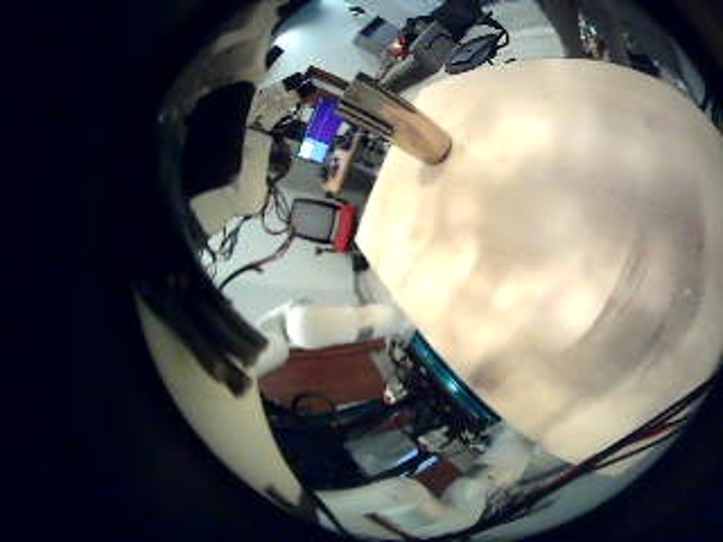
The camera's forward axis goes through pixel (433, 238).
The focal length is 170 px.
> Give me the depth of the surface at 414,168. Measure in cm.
46.3 centimeters
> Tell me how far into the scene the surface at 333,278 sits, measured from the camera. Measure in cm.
200.5 centimeters
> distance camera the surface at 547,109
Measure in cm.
22.0 centimeters
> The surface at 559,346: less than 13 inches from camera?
yes
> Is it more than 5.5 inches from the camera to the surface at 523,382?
yes
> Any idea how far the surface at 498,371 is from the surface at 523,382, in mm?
43 millimeters
